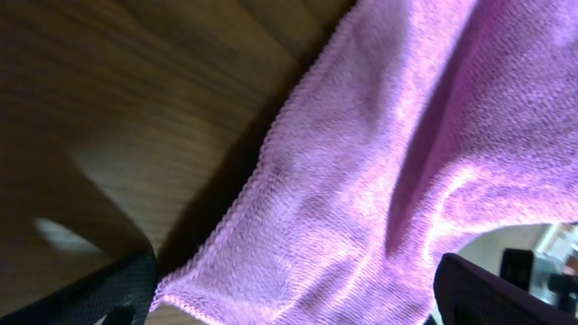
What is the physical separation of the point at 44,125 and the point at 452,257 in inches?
4.42

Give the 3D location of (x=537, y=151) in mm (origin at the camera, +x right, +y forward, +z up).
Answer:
(107, 125, 5)

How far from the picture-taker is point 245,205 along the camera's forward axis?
0.112 meters

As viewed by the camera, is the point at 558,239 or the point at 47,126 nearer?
the point at 47,126

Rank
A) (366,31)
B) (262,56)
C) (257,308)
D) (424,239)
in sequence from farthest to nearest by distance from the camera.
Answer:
(424,239)
(257,308)
(366,31)
(262,56)

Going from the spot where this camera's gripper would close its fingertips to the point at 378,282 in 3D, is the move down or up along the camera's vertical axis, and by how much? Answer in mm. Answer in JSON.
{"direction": "down", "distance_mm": 40}

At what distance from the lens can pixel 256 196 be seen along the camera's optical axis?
0.114m

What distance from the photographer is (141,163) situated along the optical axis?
8.3 cm

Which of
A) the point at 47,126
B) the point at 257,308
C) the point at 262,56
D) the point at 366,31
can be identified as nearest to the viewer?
the point at 47,126

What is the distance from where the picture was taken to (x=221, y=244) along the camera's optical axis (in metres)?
0.111

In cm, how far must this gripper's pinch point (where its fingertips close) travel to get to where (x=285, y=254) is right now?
4.2

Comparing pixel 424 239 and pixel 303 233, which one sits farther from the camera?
pixel 424 239

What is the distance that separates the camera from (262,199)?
11.6 cm

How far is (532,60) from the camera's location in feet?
0.414

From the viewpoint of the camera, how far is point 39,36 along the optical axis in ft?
0.196

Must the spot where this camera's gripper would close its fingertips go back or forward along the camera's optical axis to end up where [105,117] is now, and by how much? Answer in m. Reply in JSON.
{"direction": "back", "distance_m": 0.023}

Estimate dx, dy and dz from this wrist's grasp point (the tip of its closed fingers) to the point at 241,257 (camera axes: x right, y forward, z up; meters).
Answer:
(-0.019, 0.025, -0.005)

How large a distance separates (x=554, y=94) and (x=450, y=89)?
4.3 cm

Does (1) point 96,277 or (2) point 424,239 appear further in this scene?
(2) point 424,239

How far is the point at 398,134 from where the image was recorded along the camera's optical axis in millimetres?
157

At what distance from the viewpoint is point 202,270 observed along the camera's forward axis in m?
0.111

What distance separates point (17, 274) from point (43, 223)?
0.61 inches

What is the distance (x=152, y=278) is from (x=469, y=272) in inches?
3.77

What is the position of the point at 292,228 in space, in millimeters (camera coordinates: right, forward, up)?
(0, 133, -30)

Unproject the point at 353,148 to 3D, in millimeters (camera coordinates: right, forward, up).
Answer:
(29, 138, 7)

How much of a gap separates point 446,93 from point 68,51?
16.2cm
